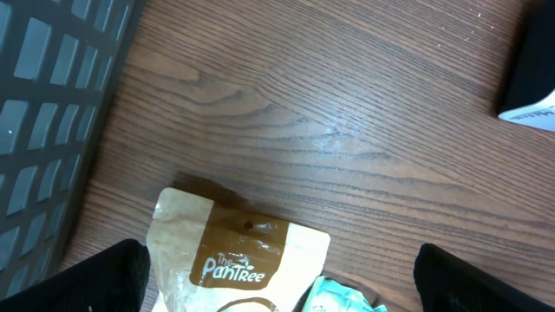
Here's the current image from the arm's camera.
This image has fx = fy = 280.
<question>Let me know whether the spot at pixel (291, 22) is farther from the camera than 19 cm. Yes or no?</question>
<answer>yes</answer>
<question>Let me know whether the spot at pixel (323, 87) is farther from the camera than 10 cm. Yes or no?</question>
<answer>yes</answer>
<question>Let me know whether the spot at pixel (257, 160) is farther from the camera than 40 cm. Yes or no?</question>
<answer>no</answer>
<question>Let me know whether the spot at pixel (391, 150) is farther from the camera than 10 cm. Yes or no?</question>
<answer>yes</answer>
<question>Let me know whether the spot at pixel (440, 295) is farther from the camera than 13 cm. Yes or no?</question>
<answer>no</answer>
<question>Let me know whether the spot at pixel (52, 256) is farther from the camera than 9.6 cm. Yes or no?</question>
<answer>yes</answer>
